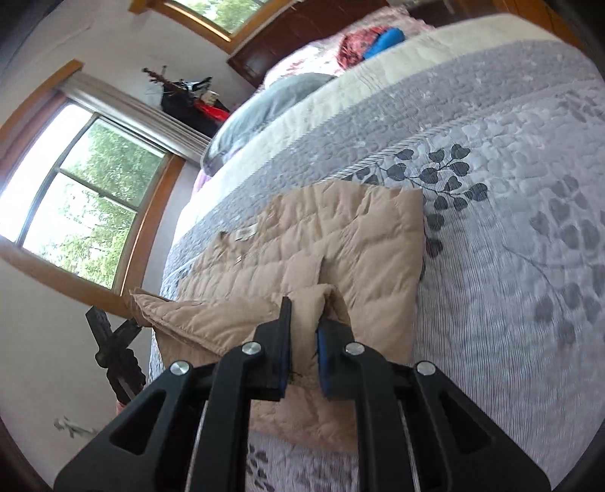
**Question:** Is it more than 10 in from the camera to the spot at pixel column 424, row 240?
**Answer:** no

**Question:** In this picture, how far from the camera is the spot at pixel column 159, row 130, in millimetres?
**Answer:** 1549

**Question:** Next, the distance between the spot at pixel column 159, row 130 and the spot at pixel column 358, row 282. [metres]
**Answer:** 2.146

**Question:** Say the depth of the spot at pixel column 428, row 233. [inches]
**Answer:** 8.0

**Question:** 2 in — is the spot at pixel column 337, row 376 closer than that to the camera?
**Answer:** no

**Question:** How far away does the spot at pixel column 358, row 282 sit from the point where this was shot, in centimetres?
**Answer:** 21.3

